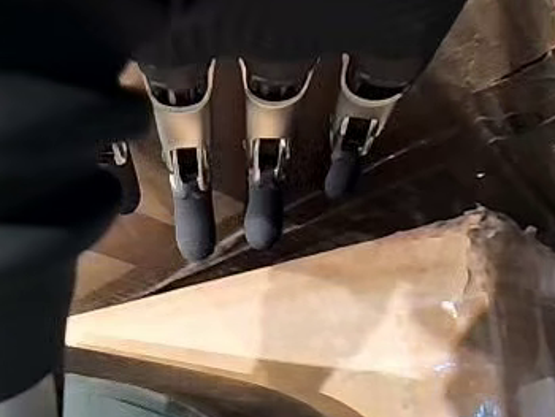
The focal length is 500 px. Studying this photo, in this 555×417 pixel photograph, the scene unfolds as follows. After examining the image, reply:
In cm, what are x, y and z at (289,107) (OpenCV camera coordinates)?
(0.3, -2.5, 13.5)

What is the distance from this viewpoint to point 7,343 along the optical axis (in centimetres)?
5.7

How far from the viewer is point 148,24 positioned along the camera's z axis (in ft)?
0.202

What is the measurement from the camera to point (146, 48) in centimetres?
6.9

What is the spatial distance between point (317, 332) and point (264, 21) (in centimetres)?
9.2

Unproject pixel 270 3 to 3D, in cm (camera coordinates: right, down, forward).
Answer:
(-0.1, -2.8, 7.5)

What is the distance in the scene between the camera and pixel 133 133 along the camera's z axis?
2.58 inches

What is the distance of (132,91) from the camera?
0.213 feet

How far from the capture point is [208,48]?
0.082m

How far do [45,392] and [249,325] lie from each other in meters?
0.097

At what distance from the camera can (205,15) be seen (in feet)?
0.242

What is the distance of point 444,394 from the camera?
11.9 cm

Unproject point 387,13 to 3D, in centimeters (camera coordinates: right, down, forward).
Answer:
(1.6, -2.8, 8.2)

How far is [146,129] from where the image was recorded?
0.068m
